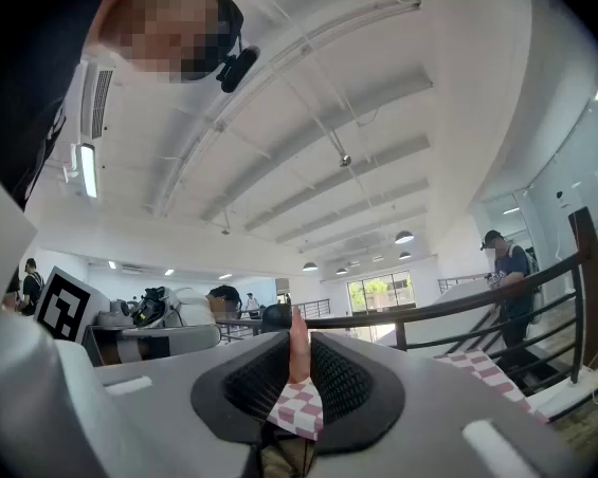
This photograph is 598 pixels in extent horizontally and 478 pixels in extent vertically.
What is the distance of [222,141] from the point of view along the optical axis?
220.4 centimetres

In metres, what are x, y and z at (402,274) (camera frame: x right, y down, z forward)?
(3.758, 1.238, 5.074)

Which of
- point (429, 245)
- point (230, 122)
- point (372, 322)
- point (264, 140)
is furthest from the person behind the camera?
point (429, 245)

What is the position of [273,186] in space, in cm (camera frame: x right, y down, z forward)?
(-57.9, -120.1, 356.5)

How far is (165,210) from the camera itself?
9.715 feet

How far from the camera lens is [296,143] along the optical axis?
2.48 m

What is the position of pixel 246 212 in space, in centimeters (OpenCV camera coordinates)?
(-144.4, -74.8, 424.9)

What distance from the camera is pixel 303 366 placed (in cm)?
8.9

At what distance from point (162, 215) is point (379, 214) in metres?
5.95

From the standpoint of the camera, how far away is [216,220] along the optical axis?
4.10m

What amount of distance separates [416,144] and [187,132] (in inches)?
157.70

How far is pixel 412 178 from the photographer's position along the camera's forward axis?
3.51 meters

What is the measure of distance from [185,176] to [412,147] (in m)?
4.30

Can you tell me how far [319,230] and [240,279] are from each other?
3.19 meters

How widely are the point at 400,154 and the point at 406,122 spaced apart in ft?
2.37

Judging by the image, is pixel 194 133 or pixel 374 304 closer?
pixel 194 133

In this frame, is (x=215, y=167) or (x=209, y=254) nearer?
(x=215, y=167)

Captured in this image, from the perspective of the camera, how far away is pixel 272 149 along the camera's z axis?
2.59 m

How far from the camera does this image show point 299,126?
7.370 ft

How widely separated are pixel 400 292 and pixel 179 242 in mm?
7072

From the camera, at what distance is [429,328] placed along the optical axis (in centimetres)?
72.9

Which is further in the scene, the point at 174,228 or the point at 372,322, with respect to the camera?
the point at 174,228

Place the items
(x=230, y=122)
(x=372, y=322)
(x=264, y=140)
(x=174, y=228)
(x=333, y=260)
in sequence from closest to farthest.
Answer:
1. (x=372, y=322)
2. (x=230, y=122)
3. (x=264, y=140)
4. (x=174, y=228)
5. (x=333, y=260)
